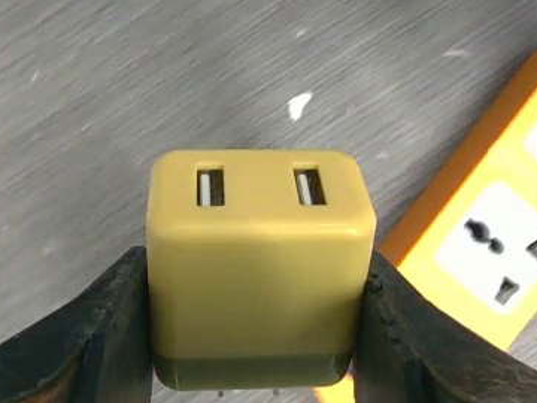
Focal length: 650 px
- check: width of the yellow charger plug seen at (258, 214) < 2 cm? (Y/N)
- N
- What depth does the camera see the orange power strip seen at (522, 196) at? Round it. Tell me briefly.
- The z-distance from the camera to the orange power strip seen at (522, 196) is 22 cm.
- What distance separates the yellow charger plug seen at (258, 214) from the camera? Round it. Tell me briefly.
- Looking through the camera, the yellow charger plug seen at (258, 214) is about 11 cm away.
